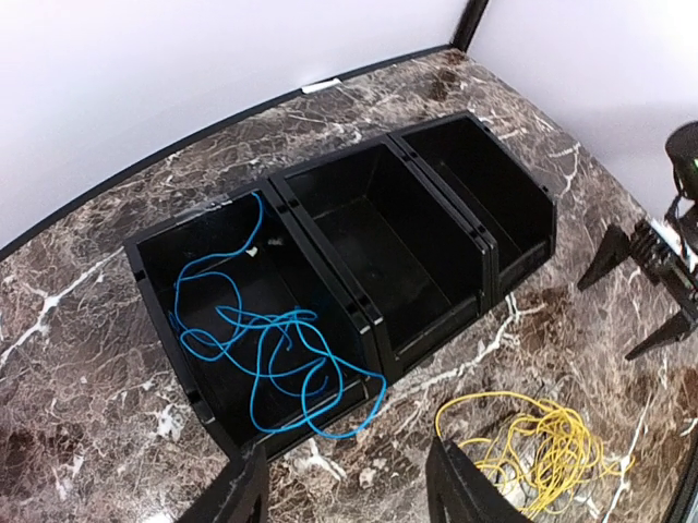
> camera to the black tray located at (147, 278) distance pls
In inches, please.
8.8
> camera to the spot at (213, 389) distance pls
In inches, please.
10.6
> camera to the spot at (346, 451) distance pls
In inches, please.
10.4
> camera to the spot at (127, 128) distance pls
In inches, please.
13.5
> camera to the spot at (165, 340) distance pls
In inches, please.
8.2
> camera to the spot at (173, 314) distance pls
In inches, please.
11.4
